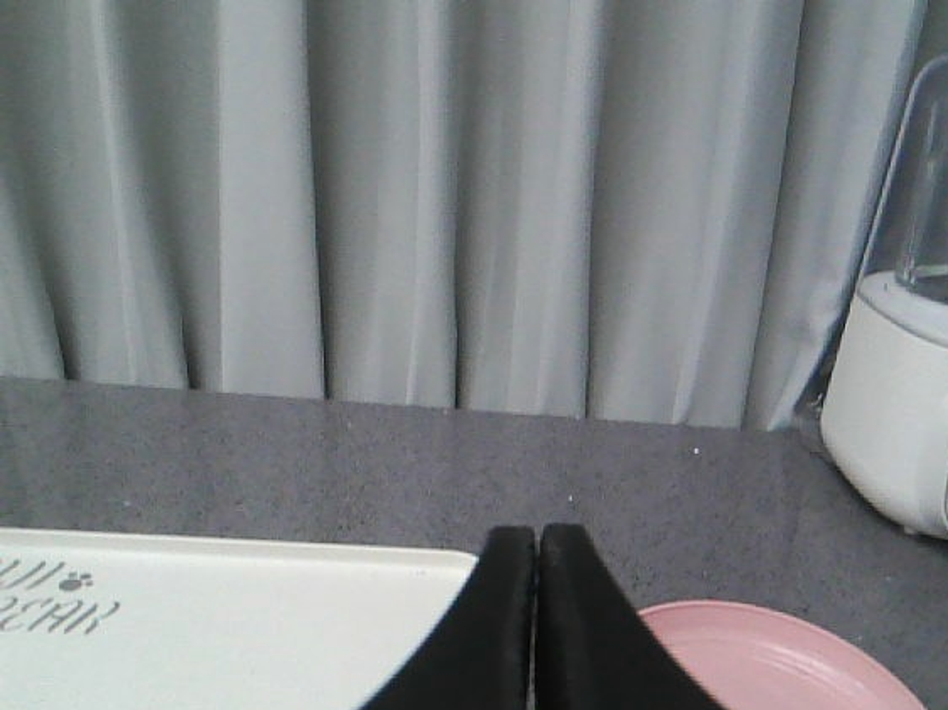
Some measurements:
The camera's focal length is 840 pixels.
The straight-line distance between the gripper tips and the pink plate at (812,692) is 0.42 metres.
